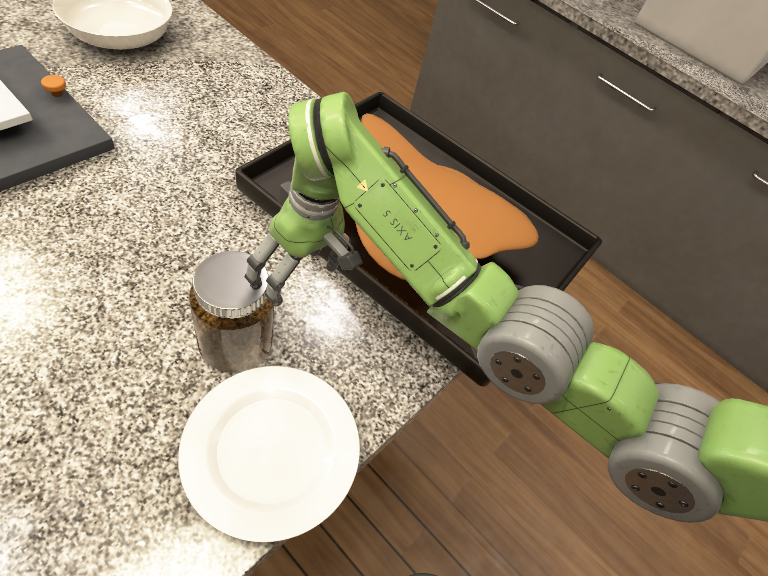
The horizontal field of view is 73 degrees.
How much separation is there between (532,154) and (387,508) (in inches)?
66.78

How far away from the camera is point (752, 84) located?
6.061 feet

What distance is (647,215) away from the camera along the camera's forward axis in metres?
2.214

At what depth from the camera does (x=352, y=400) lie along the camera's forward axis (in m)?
0.852

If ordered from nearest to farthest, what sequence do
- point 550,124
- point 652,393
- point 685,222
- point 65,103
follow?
point 652,393 → point 65,103 → point 685,222 → point 550,124

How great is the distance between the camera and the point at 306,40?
317.8cm

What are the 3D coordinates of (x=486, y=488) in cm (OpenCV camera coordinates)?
(34.8, 68.1, 177.5)

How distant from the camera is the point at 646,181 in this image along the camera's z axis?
214.3cm

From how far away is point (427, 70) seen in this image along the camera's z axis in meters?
2.649

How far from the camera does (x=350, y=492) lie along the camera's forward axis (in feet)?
5.533

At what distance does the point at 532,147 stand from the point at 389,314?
5.828 feet

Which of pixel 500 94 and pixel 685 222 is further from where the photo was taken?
pixel 500 94

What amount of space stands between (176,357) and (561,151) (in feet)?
6.624

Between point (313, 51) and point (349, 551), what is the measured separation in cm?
271.3

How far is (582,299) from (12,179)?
2122mm

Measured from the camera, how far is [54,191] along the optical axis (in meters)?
0.988

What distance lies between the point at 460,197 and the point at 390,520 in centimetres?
114.8

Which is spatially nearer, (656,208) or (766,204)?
(766,204)

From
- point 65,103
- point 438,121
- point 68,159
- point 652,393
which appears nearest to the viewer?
point 652,393

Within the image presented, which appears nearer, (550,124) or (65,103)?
(65,103)

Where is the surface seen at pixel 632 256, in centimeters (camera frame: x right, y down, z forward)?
(112.4, -14.2, 236.3)

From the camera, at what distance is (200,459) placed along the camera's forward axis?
741 millimetres

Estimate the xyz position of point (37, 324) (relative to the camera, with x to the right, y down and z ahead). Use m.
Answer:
(-0.550, 0.058, 0.830)
